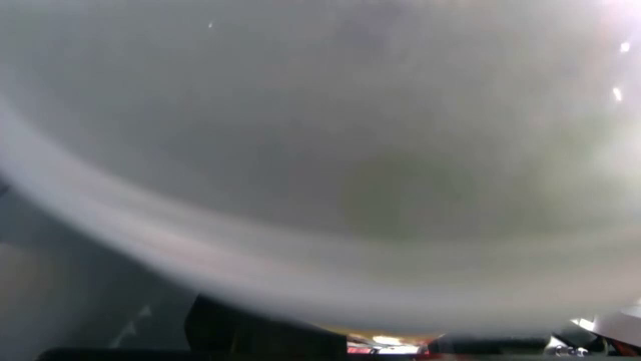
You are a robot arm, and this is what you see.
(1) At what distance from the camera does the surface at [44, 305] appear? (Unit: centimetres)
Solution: 22.9
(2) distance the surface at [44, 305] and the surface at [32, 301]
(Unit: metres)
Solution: 0.009
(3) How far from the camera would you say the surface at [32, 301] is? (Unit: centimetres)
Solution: 23.0
